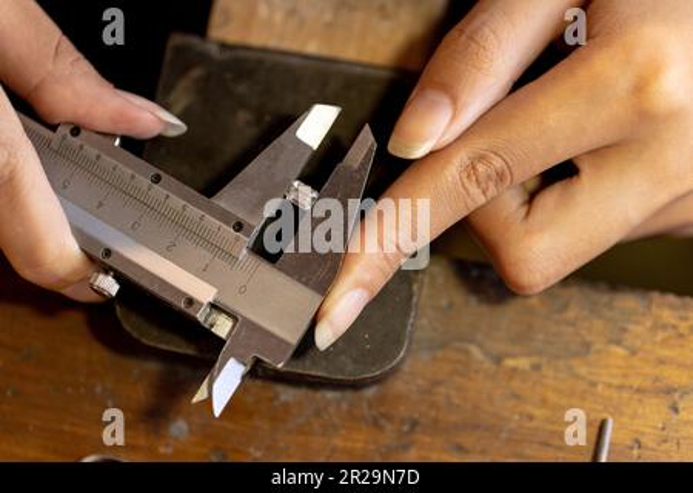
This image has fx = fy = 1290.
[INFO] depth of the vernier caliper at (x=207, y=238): 37.2 centimetres
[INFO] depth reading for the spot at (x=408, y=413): 40.9 centimetres
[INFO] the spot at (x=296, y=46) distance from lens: 44.2 centimetres
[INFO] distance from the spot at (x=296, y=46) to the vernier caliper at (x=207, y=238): 9.9 centimetres
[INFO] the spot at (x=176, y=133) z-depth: 41.7 centimetres
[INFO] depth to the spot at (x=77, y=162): 38.3 centimetres
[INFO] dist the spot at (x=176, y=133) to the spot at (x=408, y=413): 11.7 centimetres
